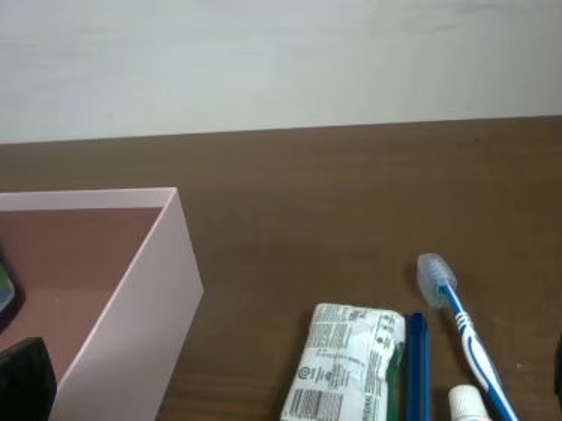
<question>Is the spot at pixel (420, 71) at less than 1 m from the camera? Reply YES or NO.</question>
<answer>YES</answer>
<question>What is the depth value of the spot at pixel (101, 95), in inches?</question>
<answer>25.1</answer>
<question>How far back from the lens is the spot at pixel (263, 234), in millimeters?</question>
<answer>436</answer>
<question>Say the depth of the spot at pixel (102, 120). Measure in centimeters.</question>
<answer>66.0</answer>
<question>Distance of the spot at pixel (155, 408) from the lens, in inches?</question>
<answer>11.4</answer>
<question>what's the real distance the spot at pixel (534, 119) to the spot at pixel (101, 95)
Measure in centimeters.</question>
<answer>54.8</answer>
